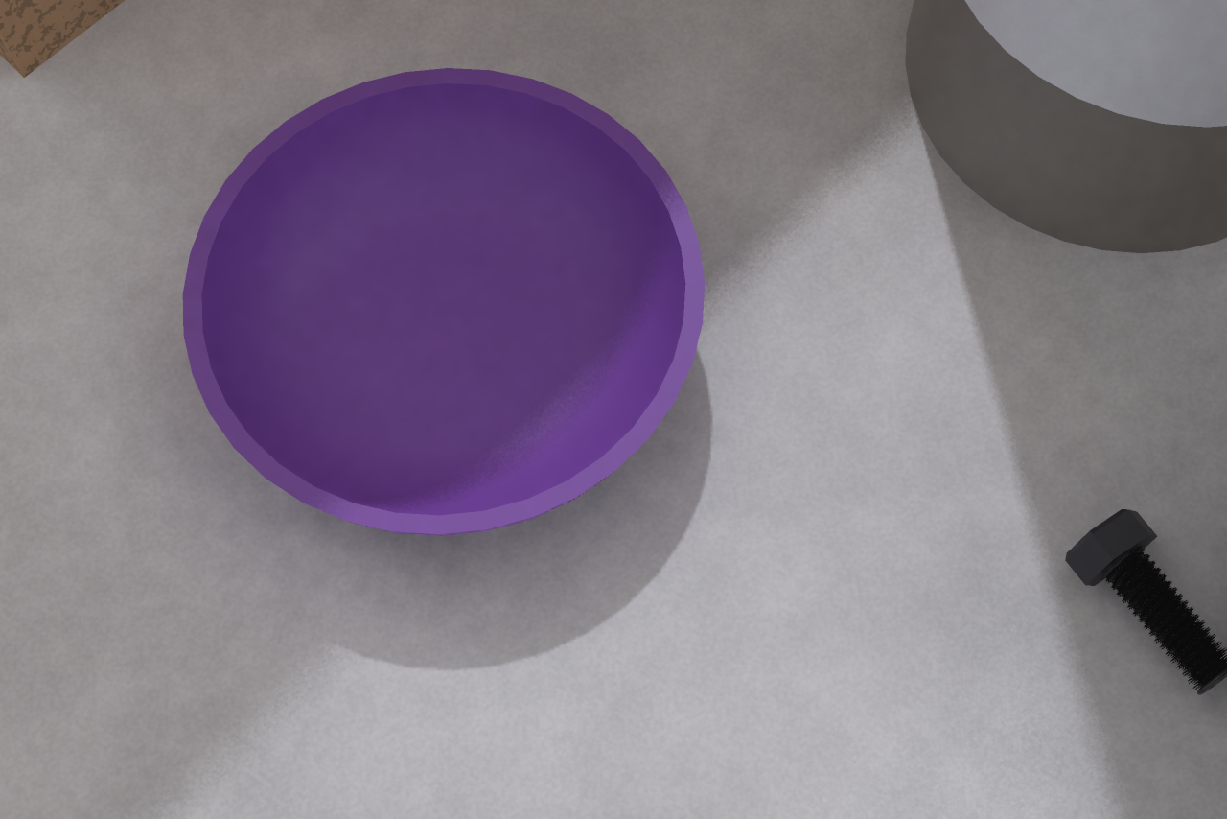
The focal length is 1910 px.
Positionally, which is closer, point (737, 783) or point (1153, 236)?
point (737, 783)

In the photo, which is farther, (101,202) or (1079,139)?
(101,202)

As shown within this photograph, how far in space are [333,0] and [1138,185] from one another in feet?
0.479

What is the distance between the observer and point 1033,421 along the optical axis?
1.021 ft

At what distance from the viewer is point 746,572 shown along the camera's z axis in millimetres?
301

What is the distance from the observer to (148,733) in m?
0.292

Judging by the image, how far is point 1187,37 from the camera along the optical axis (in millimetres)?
268

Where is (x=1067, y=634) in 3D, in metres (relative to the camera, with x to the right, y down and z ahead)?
(0.071, 0.035, 0.297)

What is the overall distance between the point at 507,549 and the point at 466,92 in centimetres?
7.6

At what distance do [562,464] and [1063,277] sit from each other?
9.2cm

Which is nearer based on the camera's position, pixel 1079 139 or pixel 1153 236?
pixel 1079 139

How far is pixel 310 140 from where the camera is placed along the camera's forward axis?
313 mm

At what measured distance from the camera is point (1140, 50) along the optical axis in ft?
0.896

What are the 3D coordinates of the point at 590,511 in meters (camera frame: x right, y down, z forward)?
(-0.004, 0.016, 0.306)

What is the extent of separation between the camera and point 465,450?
306 mm

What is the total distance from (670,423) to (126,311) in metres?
0.094

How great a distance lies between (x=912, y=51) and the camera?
1.089 feet

